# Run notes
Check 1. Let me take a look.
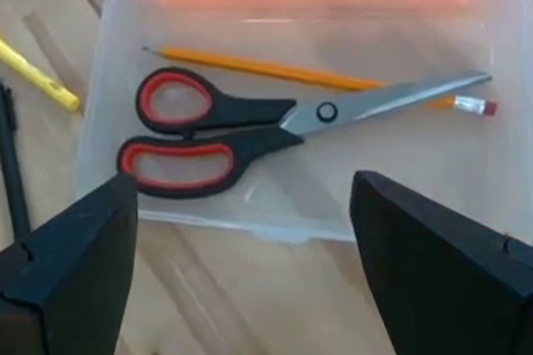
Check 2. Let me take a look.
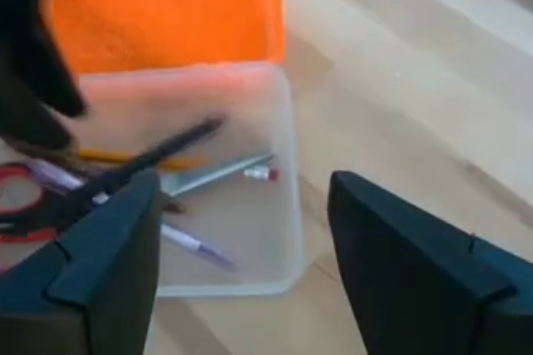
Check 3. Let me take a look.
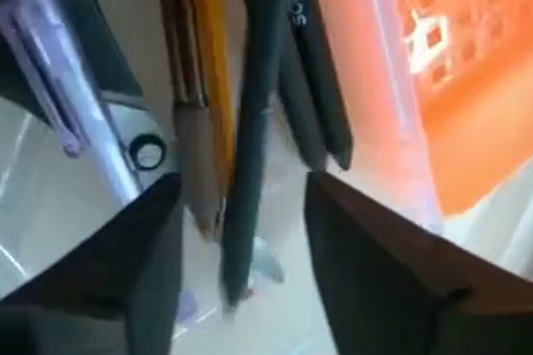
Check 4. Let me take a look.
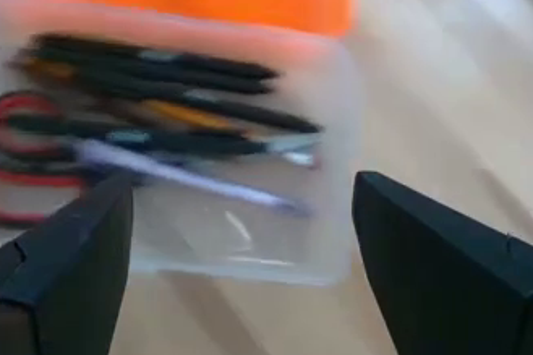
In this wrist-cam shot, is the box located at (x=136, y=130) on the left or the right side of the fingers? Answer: left
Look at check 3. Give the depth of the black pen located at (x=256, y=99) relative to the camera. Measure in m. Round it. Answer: 0.14 m
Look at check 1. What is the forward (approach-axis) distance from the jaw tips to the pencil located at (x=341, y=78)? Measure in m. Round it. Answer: 0.18 m
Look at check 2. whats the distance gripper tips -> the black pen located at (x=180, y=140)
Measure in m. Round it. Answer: 0.23 m
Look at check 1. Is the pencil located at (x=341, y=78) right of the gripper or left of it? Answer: right
